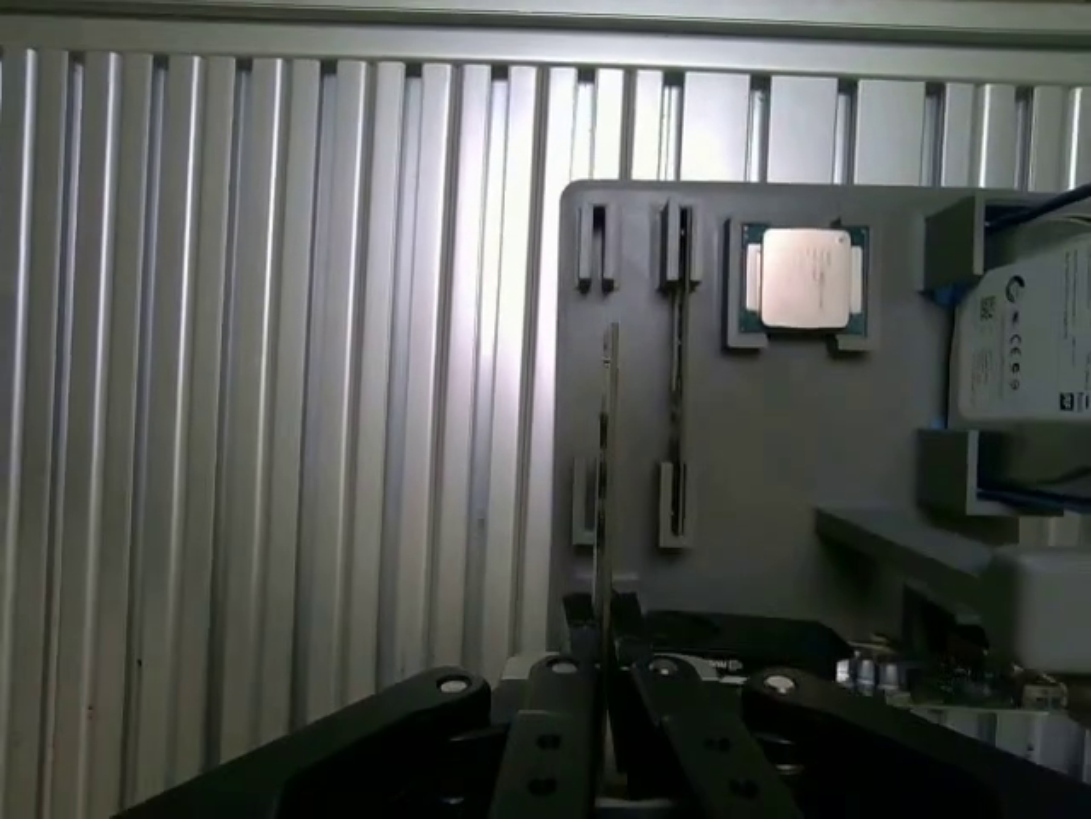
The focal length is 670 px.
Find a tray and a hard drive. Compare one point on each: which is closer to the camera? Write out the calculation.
Tray: at (767, 444), depth ≈ 29.6 cm
Hard drive: at (1023, 350), depth ≈ 24.4 cm
Depths: 24.4 < 29.6
Closer to the camera: hard drive
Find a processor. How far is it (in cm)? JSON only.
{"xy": [802, 278], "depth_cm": 28.3}
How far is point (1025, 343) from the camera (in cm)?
24.3
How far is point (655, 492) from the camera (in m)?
0.297
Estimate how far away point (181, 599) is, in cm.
31.2
